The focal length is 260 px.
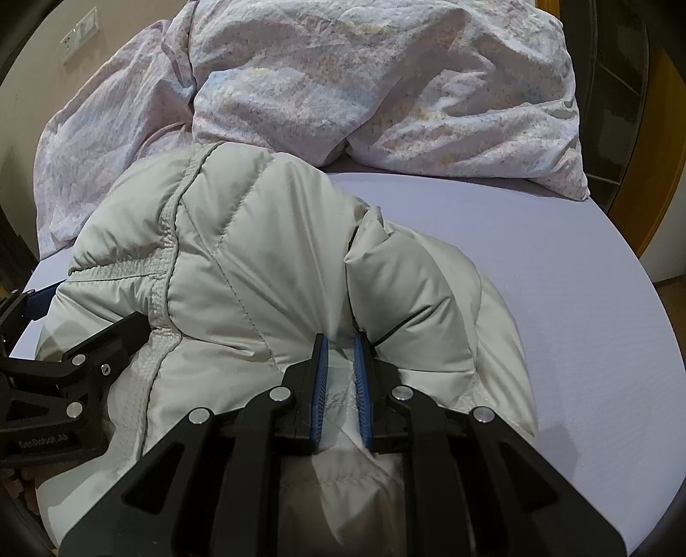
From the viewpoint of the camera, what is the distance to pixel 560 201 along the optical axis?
268 mm

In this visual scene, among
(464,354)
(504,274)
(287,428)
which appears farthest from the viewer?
(504,274)

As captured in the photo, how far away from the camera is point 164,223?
108 mm

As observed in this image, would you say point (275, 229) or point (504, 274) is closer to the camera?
point (275, 229)

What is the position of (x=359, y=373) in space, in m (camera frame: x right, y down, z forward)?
(0.007, 0.036, 0.095)

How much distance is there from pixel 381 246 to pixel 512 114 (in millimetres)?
306

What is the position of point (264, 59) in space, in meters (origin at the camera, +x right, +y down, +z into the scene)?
(-0.098, -0.280, 0.242)

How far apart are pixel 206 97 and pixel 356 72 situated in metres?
0.201

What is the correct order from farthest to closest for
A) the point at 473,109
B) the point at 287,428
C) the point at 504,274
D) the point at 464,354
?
the point at 473,109, the point at 504,274, the point at 464,354, the point at 287,428

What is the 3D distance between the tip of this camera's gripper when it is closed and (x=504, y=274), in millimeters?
162

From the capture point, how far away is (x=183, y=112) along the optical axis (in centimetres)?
29.7

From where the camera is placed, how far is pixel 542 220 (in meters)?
0.241

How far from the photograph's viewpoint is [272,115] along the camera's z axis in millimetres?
262

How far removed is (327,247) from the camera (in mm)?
113

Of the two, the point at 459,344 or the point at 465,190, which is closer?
the point at 459,344

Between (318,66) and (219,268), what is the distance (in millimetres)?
272

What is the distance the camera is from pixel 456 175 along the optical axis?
29.1 cm

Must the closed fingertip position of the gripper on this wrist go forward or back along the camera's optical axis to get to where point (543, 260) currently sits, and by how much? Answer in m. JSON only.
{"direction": "forward", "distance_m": 0.073}

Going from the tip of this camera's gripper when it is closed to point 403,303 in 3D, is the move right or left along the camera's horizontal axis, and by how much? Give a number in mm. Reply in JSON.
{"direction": "right", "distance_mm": 23}

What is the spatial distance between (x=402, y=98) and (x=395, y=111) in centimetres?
1.9

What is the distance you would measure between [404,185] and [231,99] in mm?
242

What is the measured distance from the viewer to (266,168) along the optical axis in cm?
12.3

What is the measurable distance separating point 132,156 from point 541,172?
1.947 feet

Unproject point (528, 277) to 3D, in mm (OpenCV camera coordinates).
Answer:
(166, 0, 192)

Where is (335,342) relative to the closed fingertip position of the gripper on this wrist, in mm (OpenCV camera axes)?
(-4, -7, -11)

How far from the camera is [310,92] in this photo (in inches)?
9.98

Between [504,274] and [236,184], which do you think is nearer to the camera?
[236,184]
